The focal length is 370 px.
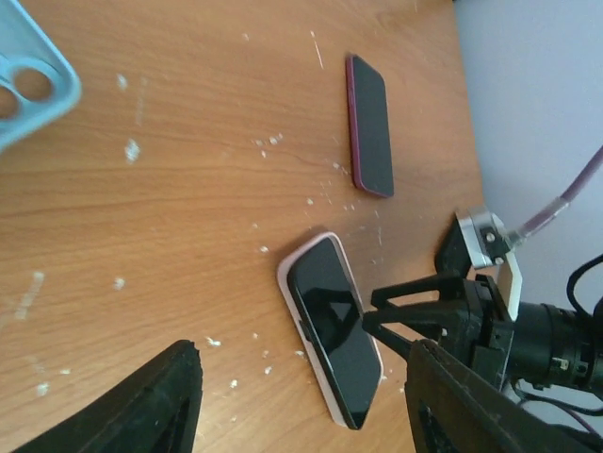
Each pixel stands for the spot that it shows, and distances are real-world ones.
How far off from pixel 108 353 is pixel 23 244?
0.210ft

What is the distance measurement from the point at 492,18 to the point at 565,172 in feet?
1.08

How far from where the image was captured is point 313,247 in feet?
0.95

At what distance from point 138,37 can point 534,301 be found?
77.9 centimetres

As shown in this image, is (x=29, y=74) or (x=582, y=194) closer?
(x=29, y=74)

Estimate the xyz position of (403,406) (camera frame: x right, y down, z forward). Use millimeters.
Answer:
(113, 191, 392)

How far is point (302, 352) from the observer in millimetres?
285

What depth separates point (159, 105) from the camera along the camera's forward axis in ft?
0.71

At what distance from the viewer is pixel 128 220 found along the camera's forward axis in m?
0.20

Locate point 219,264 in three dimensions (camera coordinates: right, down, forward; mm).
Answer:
(-51, 24, 235)

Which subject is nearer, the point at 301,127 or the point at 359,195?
the point at 301,127

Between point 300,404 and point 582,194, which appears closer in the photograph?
point 300,404

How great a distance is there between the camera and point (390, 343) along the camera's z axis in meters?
0.29

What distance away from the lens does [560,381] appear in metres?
0.26

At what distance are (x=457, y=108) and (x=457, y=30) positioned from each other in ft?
0.61

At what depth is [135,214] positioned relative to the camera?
0.20m

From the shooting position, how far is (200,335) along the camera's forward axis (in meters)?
0.22

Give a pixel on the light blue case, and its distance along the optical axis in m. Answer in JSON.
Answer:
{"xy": [24, 90], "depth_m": 0.163}
